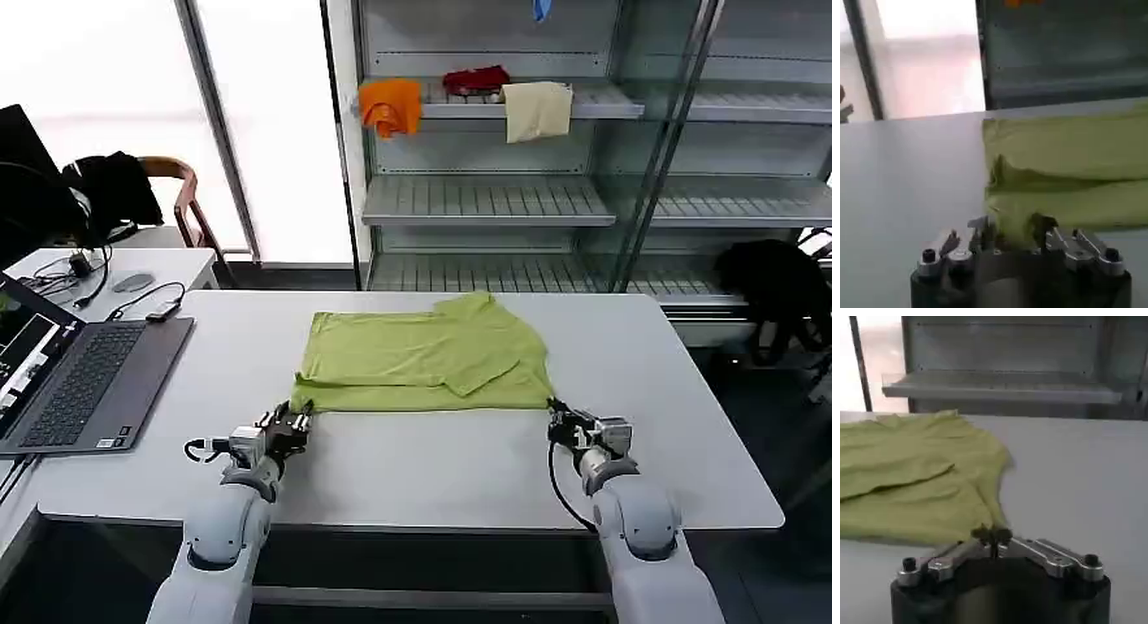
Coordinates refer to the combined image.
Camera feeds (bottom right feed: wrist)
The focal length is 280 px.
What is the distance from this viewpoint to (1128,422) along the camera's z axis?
0.52m

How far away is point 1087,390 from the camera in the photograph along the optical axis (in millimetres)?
1044

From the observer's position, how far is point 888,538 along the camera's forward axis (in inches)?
8.78

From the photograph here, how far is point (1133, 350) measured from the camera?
1256 mm

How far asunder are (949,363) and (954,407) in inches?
8.13

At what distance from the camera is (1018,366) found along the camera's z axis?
1.36 m

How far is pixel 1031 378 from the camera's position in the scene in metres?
1.23

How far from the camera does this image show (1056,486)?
0.30 metres

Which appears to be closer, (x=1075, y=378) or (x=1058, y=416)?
(x=1075, y=378)

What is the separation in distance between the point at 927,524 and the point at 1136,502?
20.6 cm

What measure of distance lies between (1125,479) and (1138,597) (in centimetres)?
16.9

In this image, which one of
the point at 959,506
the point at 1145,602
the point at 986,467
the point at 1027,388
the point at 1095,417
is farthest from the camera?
the point at 1095,417

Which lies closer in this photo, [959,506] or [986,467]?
[959,506]

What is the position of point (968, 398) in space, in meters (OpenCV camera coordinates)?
(-0.098, -0.272, 1.058)

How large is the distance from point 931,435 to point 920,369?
108.4 cm

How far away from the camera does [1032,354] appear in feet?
4.35

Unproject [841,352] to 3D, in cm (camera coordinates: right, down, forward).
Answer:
(-90.9, -69.8, 161.6)

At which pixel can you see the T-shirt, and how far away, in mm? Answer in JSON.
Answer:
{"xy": [855, 480], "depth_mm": 304}
